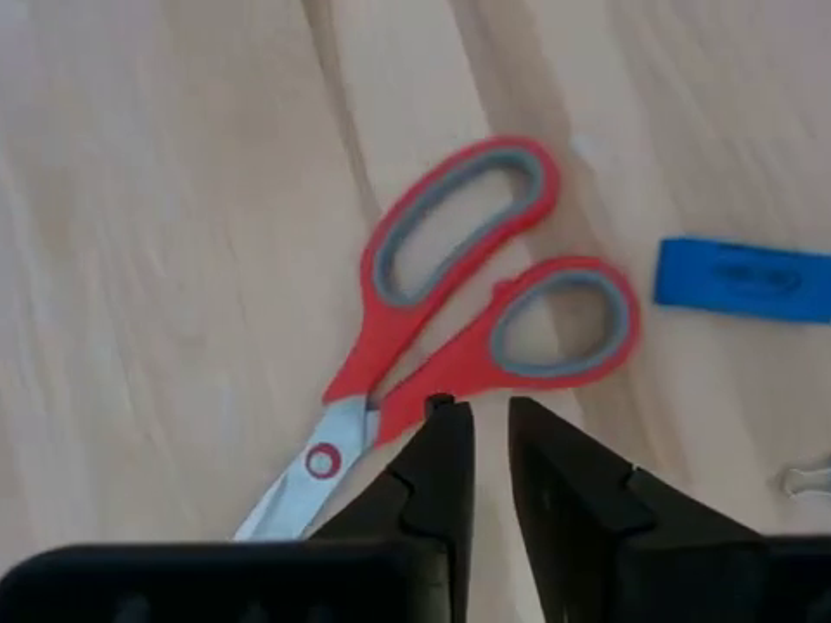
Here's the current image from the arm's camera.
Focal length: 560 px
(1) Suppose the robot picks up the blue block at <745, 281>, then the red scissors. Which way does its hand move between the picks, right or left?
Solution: left
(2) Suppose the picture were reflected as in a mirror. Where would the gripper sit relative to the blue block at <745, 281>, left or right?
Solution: right
